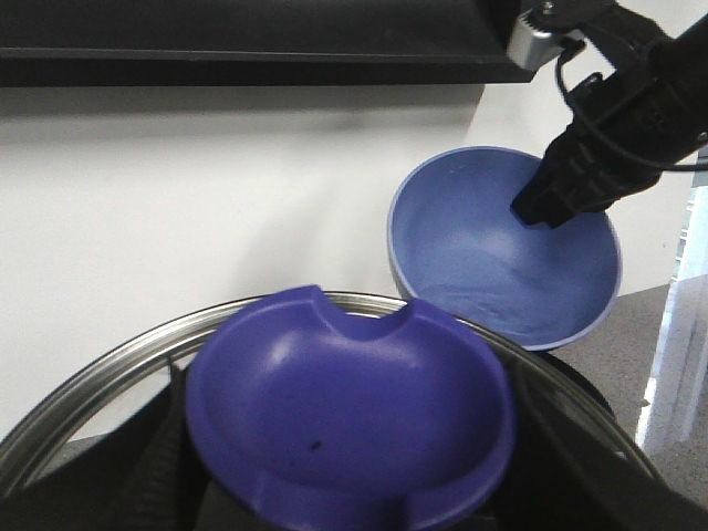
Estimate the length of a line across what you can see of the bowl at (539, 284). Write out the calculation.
Actual span ≈ 14.6 cm
Opposite edges: (395, 197), (617, 289)
Apparent span = sqrt((617 - 395)^2 + (289 - 197)^2) = 240 px
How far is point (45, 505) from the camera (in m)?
0.06
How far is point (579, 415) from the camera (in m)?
0.09
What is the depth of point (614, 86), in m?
0.30
